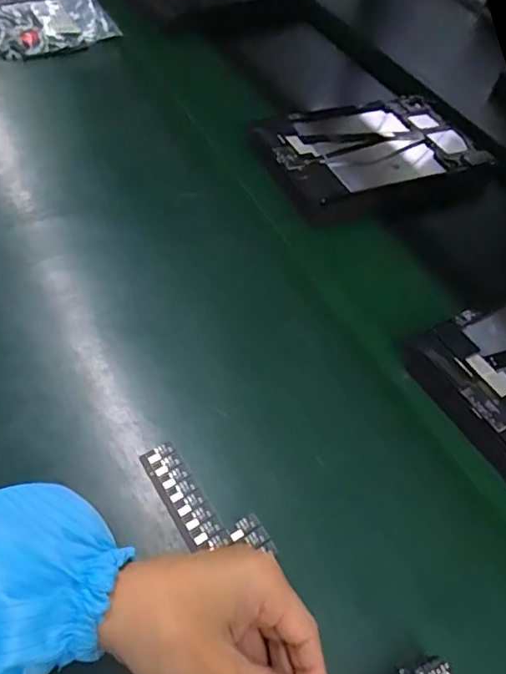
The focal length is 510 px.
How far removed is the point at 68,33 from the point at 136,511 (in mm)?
582

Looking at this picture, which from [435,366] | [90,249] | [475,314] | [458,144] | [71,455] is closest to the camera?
[71,455]

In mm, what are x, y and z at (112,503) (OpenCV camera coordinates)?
(-90, 106, 329)

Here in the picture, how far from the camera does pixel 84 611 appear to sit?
0.730 feet

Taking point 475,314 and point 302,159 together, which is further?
point 302,159

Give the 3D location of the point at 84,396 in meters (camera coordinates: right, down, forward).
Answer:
(-0.119, 0.042, 0.364)

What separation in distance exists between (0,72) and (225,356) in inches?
19.39

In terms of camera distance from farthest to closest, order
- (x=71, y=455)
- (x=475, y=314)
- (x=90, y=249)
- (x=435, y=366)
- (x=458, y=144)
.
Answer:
(x=458, y=144) > (x=90, y=249) > (x=475, y=314) > (x=435, y=366) > (x=71, y=455)

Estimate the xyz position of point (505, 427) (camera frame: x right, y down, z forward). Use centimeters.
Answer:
(17.5, 6.2, 35.8)

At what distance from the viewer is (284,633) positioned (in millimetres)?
254

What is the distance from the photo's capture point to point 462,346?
0.405 metres

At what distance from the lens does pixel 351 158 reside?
538 mm

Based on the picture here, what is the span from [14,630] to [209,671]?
0.086 m

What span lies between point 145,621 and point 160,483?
4.33 inches

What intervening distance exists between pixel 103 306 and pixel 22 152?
20.1cm

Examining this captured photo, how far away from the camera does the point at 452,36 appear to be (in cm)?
88.0

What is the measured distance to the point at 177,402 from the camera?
0.362m

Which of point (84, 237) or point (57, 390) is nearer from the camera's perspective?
point (57, 390)

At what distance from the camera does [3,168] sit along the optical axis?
0.483 m

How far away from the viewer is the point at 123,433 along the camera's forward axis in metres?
0.351

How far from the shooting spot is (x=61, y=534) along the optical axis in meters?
0.249

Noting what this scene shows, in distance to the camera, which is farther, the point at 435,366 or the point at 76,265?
the point at 76,265

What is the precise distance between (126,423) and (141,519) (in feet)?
0.214
